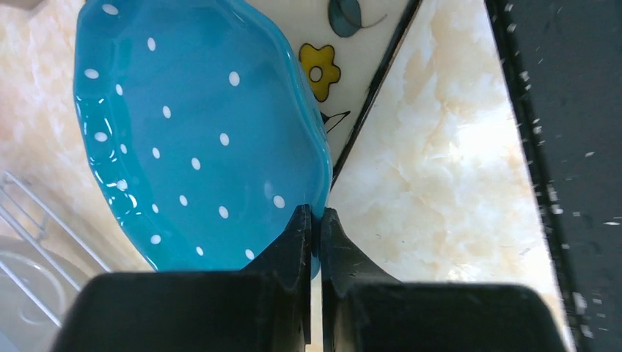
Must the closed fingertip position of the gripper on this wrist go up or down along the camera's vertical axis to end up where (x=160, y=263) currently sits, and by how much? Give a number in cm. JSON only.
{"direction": "down", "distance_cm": 4.2}

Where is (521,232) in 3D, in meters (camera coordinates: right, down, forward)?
(0.120, 0.033, 0.184)

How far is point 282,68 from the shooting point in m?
0.141

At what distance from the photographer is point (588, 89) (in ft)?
0.515

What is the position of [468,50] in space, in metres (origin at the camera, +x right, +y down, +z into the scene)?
(0.083, -0.069, 0.172)

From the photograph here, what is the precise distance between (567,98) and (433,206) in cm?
8.9

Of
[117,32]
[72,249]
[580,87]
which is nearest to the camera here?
[580,87]

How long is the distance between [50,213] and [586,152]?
0.449 meters

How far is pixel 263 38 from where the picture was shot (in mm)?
141

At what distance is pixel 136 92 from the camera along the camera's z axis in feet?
0.649

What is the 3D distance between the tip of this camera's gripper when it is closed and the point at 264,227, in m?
0.040

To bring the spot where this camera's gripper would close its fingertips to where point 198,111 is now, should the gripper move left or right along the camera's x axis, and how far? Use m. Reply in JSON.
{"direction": "left", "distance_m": 0.066}

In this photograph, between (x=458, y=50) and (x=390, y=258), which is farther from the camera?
(x=390, y=258)

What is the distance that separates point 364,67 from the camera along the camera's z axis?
0.174m

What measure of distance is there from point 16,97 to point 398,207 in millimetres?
368

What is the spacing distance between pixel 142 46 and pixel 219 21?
0.205 ft

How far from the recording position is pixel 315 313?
63 mm

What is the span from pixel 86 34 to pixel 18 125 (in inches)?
8.19

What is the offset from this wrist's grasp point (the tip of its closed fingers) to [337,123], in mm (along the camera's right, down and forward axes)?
(12, -50, 37)

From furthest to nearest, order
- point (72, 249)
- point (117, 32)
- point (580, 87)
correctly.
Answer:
1. point (72, 249)
2. point (117, 32)
3. point (580, 87)

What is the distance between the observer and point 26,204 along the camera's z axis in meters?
0.336

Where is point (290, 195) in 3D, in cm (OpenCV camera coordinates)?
(-1.3, 1.0, 15.9)

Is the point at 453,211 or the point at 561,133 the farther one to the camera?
the point at 453,211

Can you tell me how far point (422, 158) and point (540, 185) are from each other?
65 millimetres

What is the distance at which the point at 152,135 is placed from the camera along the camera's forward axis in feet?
0.664

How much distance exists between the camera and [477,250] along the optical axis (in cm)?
19.5
